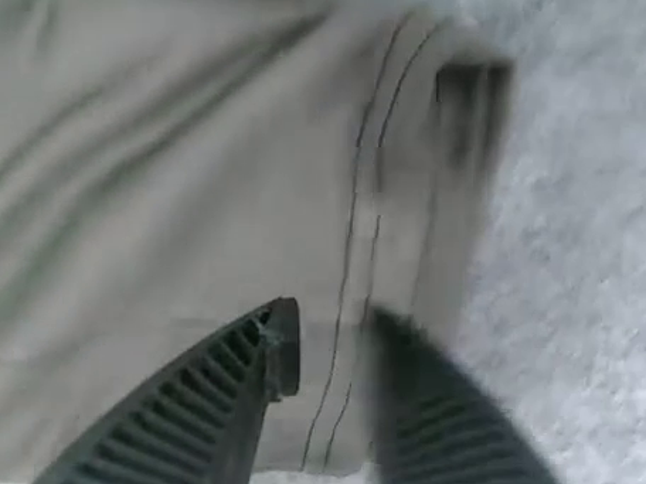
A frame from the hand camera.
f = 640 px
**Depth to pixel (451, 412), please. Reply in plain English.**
The z-distance from the camera to pixel (451, 412) is 0.099 m.

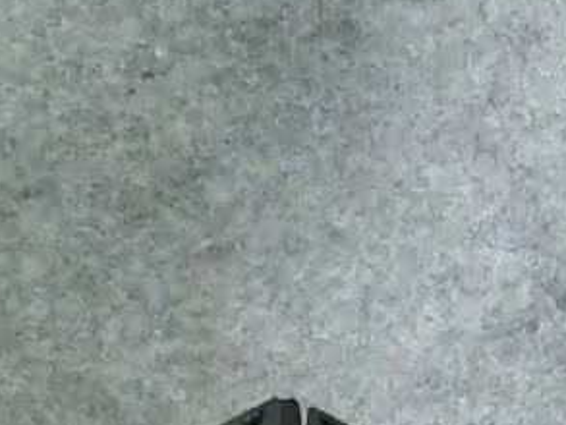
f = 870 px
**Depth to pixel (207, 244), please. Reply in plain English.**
The z-distance from the camera to pixel (207, 244) is 0.297 m.

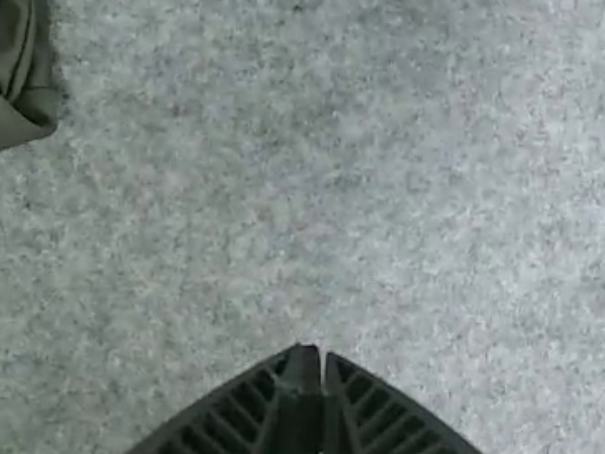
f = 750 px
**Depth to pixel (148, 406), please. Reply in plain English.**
The z-distance from the camera to pixel (148, 406) is 0.262 m.

